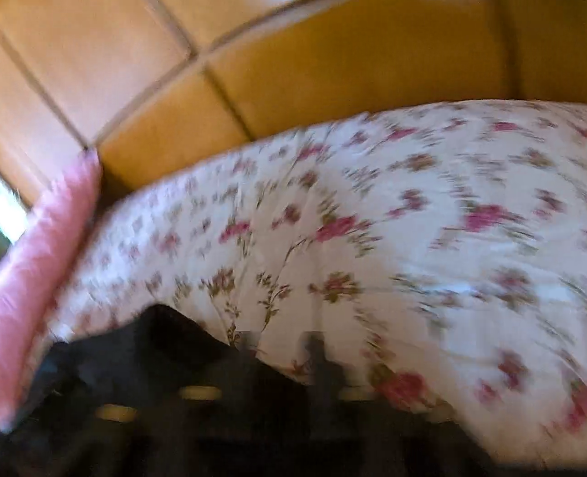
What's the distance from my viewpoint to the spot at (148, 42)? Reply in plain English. Maybe 0.311 metres.
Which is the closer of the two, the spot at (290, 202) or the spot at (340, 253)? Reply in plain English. The spot at (340, 253) is closest.
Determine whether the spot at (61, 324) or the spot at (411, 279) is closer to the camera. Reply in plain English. The spot at (411, 279) sits closer.
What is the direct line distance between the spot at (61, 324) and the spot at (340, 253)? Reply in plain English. They're about 0.452 metres apart.
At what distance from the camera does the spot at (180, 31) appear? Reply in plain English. Approximately 0.296 metres.
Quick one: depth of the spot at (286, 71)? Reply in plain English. It's about 0.326 metres away.
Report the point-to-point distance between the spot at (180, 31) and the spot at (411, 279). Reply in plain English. They're about 0.420 metres apart.
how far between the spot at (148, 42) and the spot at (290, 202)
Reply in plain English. The distance is about 0.361 metres.
